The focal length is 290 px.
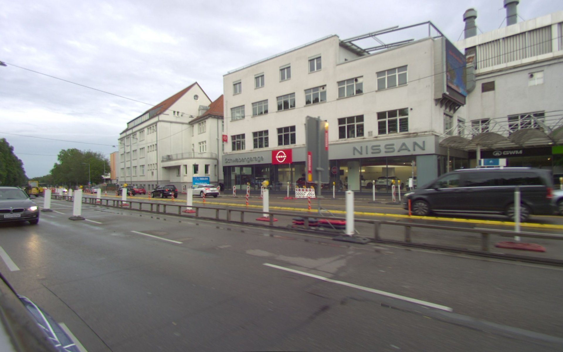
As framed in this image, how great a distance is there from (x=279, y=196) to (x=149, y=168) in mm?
36927

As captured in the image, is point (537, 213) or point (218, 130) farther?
point (218, 130)

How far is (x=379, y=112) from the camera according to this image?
2824 cm

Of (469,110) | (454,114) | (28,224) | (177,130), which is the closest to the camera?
(28,224)

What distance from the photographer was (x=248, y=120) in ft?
129

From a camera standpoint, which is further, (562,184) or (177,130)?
(177,130)

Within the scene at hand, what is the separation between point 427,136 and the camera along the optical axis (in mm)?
25405

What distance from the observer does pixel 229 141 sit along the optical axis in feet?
137

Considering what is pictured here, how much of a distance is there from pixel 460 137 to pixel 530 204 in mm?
21943

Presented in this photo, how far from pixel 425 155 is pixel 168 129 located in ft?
154

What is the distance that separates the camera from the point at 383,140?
2794 cm

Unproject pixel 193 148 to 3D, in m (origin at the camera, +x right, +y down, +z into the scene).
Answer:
(-17.03, -5.17, 59.80)

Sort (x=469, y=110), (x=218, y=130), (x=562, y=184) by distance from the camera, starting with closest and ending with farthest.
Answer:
1. (x=562, y=184)
2. (x=469, y=110)
3. (x=218, y=130)

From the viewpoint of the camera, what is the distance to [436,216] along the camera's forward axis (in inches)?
478

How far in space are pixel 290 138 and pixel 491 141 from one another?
21.9 meters

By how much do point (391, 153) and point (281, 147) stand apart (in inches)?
526

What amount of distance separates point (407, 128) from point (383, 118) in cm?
375

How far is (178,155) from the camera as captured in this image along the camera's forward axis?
58.1 m

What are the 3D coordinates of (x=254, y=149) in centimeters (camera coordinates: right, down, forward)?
(-310, -337, 3912)

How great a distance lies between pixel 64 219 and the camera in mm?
12920

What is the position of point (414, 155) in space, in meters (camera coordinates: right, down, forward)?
(12.25, -1.69, 26.05)

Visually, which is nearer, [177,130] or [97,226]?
[97,226]

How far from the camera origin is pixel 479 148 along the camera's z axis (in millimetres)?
29939
